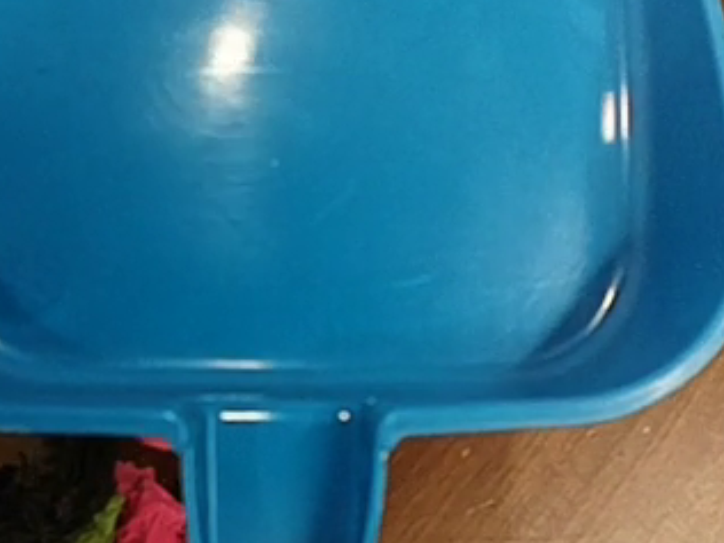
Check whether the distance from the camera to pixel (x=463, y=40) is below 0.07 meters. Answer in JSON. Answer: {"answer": false}
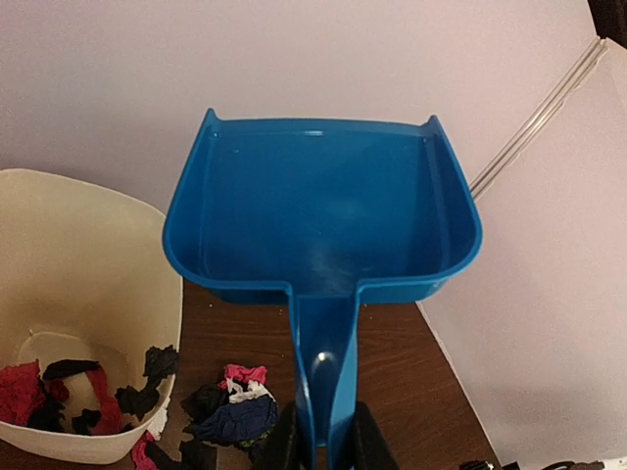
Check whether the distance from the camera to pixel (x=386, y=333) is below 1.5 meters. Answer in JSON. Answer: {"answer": true}
